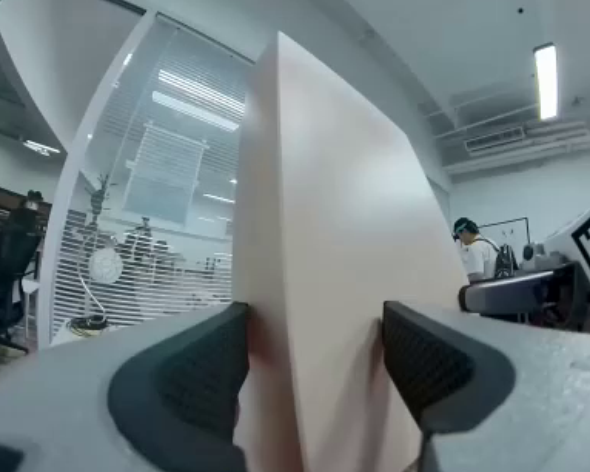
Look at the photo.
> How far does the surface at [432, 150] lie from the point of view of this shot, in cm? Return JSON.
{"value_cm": 306}
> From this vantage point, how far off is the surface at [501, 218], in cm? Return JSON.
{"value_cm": 275}
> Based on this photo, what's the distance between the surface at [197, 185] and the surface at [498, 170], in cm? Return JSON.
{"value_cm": 425}
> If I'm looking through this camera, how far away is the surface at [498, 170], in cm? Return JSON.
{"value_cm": 287}
